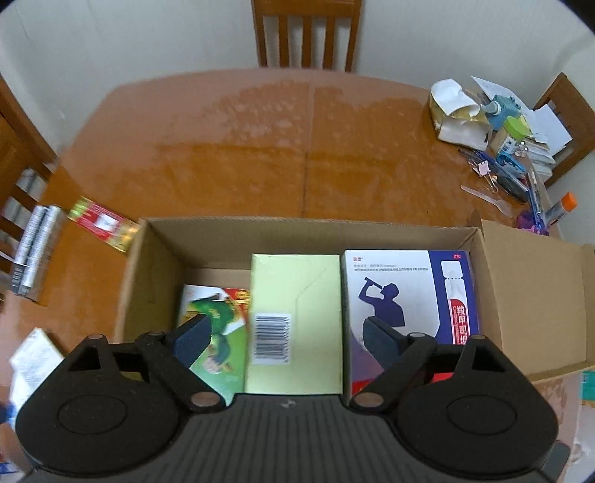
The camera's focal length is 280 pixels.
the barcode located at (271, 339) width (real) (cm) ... 2.4
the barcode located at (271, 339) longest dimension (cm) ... 3.5
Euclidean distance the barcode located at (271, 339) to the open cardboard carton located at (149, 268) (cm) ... 10.8
